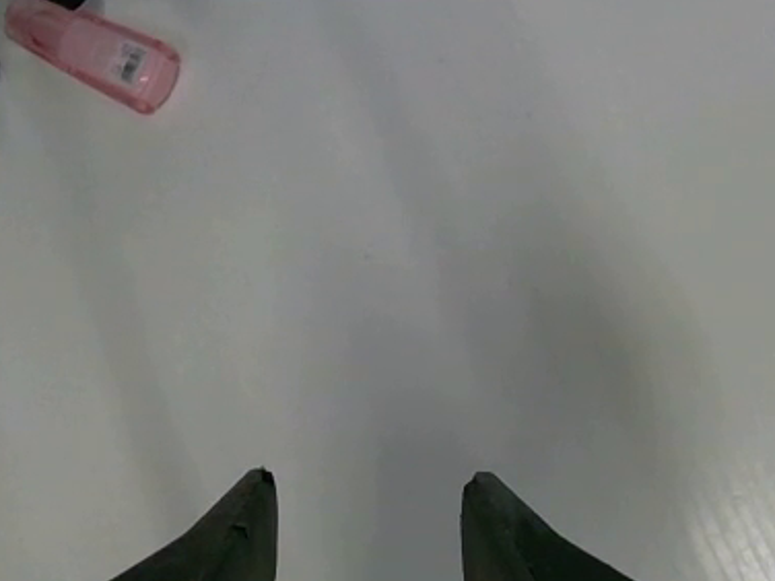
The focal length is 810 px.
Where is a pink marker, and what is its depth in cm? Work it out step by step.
Location: (132, 66)
Endpoints: (76, 77), (106, 18)
Span in the image = sqrt((106 - 76)**2 + (77 - 18)**2) = 66 px
Real span ~ 2.6 cm
Distance = focal length * real span / span in the image = 810 * 2.6 / 66 = 31.9 cm
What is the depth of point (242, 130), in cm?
29.5
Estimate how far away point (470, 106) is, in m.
0.269
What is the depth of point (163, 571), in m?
0.097
